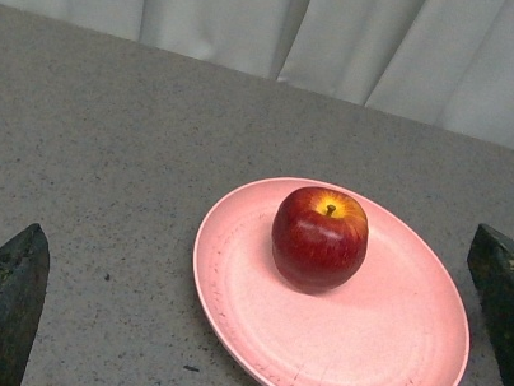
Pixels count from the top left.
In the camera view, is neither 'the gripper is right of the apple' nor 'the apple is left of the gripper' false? no
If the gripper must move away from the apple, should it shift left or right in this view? left
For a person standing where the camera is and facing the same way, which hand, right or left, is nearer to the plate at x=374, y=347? right
